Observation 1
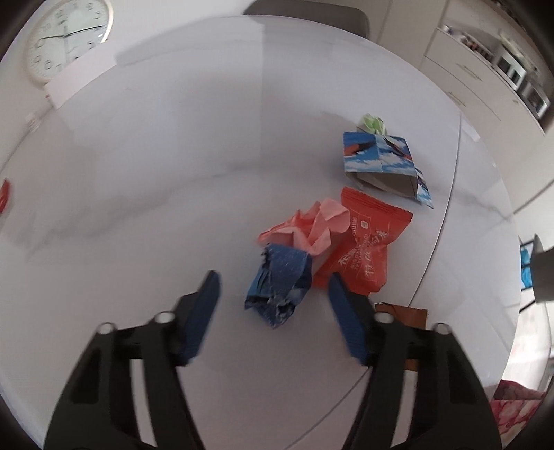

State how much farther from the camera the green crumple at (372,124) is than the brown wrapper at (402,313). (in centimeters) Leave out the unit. 5.3
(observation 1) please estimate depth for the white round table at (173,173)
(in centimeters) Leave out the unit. 16.9
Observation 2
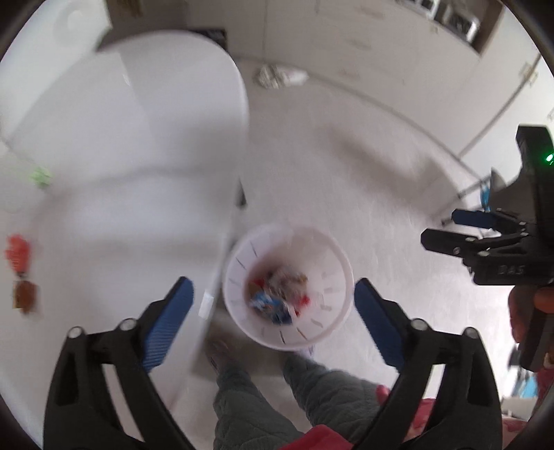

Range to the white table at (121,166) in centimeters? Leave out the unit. 20.6
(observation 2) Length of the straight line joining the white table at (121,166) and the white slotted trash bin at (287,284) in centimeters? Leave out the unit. 48.9
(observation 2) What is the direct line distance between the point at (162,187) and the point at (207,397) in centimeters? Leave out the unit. 96.0
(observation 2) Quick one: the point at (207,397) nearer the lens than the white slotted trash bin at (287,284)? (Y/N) N
